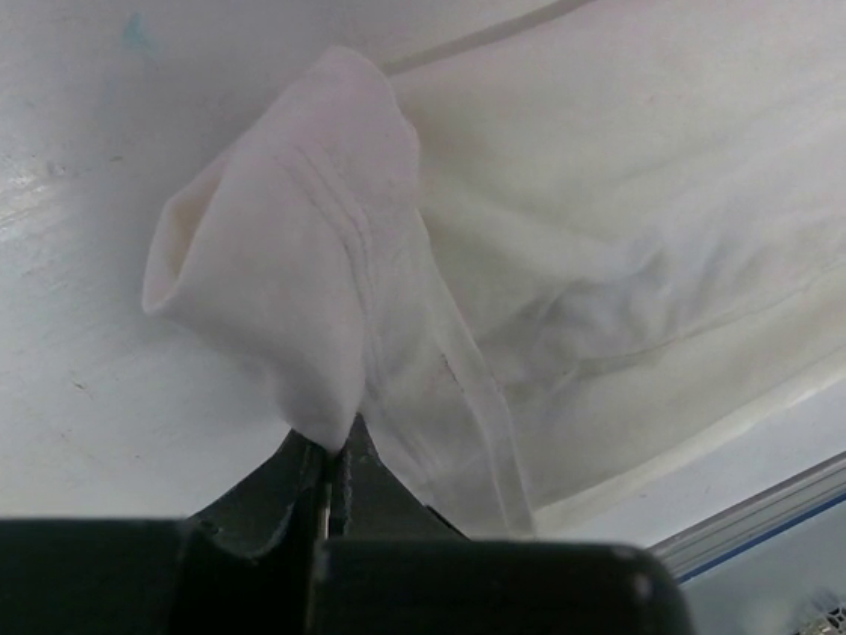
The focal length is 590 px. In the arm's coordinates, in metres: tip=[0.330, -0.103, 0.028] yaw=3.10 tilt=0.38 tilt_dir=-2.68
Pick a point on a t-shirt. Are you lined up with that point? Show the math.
T-shirt: at (288, 258)
Where the gripper would land: (316, 371)
Error right in the image ≈ -0.008 m
Error up in the image ≈ 0.048 m
Image right, in the arm's axes = (cos(yaw), sin(yaw)) = (cos(3.10), sin(3.10)) = (-0.999, 0.042)
Image up, in the arm's axes = (-sin(yaw), cos(yaw)) = (-0.042, -0.999)
Move = error right · image right + error up · image up = -0.008 · (-0.999, 0.042) + 0.048 · (-0.042, -0.999) = (0.006, -0.048) m
Target = tip + move = (0.330, -0.103) + (0.006, -0.048) = (0.336, -0.151) m
Length of the move = √(0.006² + (-0.048)²) = 0.048 m
Lined up (within 0.02 m)? 0.048 ≥ 0.02, so no
